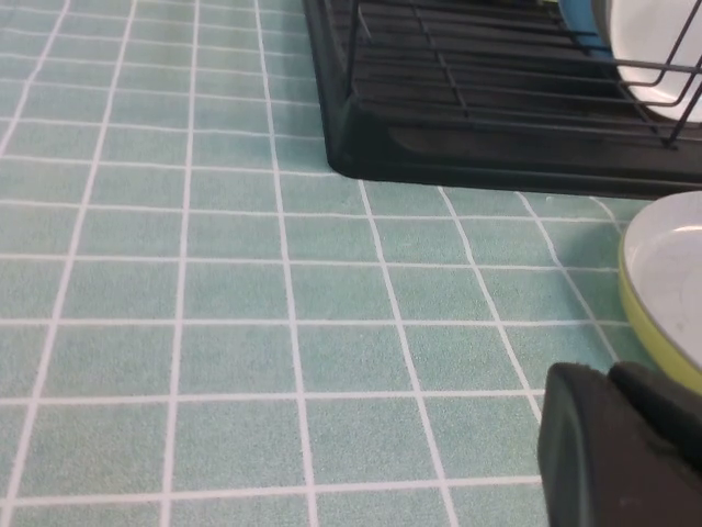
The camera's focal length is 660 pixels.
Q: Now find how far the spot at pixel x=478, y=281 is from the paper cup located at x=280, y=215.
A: no paper cup in view
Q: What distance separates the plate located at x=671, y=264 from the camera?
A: about 14.0in
